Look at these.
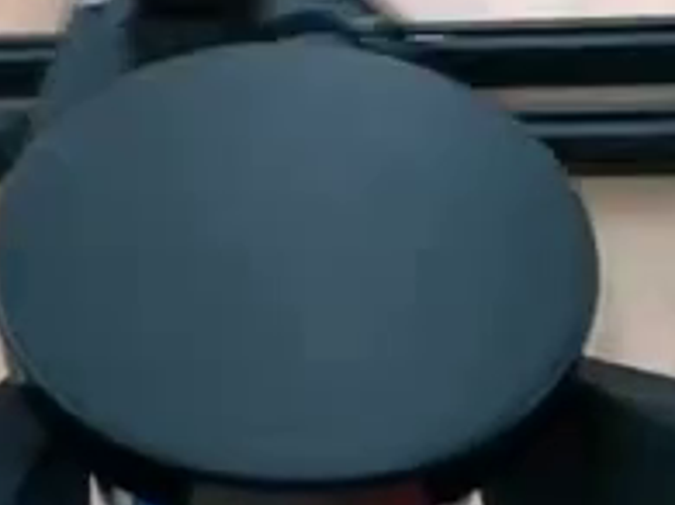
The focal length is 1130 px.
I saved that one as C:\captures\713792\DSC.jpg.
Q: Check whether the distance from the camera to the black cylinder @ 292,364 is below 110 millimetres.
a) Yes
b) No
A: a)
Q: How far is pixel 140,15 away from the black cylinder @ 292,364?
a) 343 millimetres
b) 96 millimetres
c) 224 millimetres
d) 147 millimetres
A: a)
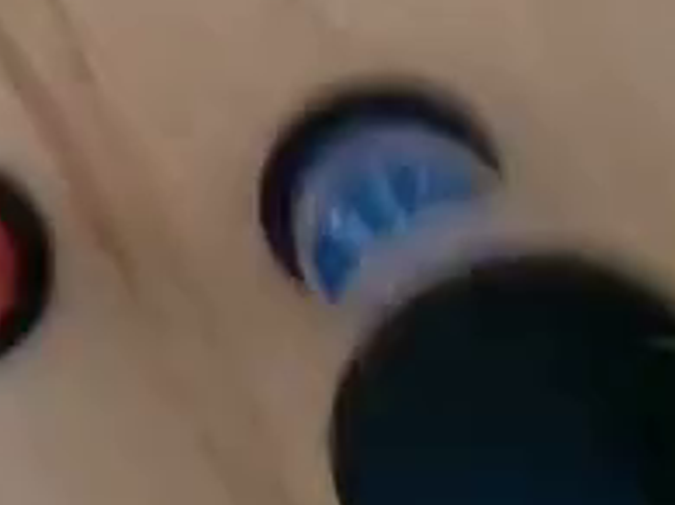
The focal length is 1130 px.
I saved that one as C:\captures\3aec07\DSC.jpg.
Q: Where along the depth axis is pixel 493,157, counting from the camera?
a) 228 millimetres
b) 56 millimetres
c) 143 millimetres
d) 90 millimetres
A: a)
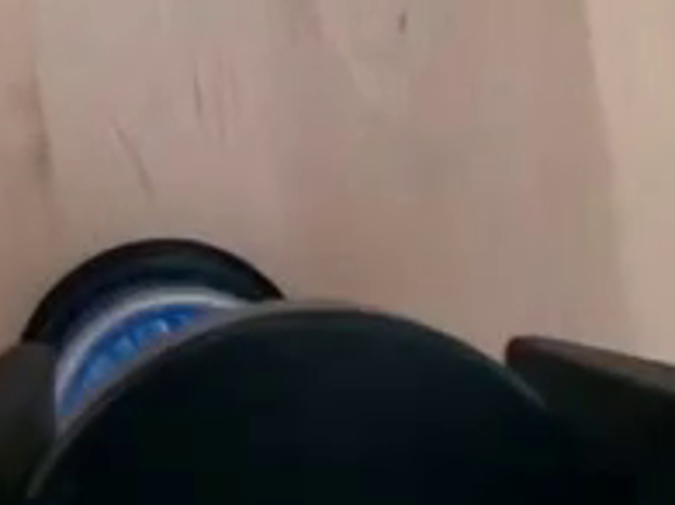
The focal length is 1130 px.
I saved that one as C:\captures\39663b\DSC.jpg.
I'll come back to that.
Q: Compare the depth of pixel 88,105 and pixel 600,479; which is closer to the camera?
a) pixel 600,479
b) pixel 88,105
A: a)
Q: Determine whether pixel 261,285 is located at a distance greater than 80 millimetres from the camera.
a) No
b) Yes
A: b)
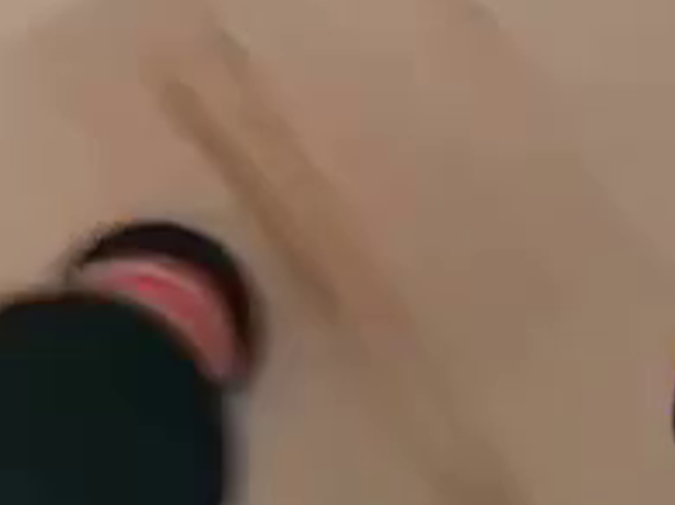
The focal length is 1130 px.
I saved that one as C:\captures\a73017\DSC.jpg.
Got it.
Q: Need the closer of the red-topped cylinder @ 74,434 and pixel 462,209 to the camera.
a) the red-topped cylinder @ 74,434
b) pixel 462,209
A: a)
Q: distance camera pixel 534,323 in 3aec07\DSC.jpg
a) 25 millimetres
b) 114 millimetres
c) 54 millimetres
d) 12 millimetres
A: b)
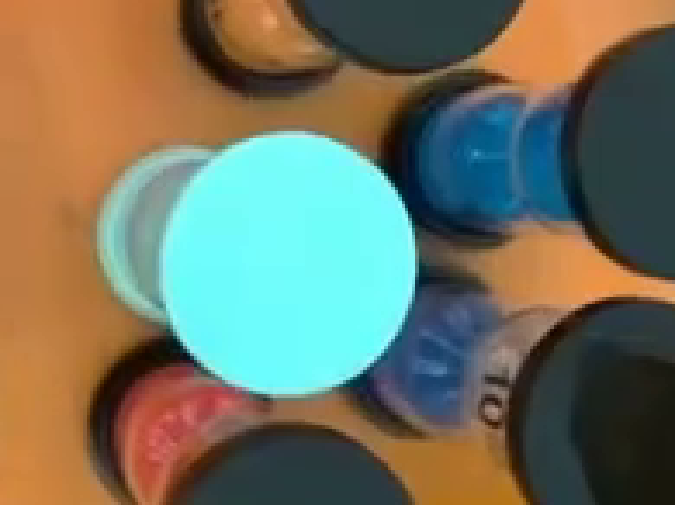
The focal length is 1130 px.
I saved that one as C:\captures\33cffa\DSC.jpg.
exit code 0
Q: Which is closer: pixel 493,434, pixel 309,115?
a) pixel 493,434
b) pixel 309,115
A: a)
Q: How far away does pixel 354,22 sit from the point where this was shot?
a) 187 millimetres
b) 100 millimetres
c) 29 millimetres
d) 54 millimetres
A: a)
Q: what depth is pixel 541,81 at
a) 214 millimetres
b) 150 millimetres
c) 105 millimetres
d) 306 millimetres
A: d)
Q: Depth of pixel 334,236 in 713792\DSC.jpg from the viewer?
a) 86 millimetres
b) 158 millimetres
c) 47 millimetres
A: a)
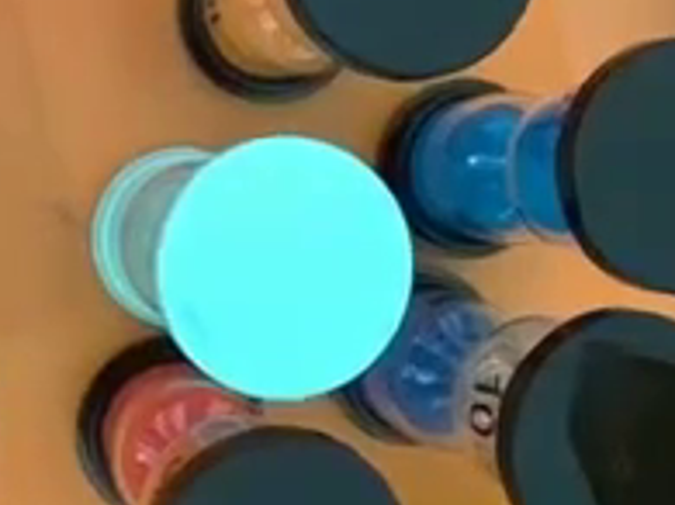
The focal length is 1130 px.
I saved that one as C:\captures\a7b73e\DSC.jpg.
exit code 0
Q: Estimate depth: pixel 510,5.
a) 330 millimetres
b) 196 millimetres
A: b)
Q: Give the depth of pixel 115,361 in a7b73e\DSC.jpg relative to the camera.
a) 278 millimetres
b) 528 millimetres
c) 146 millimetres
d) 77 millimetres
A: a)
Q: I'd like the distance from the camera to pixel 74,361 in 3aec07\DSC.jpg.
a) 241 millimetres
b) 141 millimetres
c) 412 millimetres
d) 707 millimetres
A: a)
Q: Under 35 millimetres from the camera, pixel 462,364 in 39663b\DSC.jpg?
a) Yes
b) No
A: b)
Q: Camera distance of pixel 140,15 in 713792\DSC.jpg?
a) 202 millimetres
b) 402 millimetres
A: b)
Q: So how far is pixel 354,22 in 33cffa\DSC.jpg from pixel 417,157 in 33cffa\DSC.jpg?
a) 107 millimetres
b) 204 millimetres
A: a)
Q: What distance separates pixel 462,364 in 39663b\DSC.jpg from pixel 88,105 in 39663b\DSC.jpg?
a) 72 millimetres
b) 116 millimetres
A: b)
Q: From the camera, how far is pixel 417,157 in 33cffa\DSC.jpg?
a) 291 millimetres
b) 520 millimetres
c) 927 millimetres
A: a)
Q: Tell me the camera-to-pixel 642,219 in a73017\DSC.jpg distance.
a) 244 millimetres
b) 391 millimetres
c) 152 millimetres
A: a)
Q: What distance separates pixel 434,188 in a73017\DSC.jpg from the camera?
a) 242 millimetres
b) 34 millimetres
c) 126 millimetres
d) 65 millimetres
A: a)
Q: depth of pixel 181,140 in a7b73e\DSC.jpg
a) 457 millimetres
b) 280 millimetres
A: b)
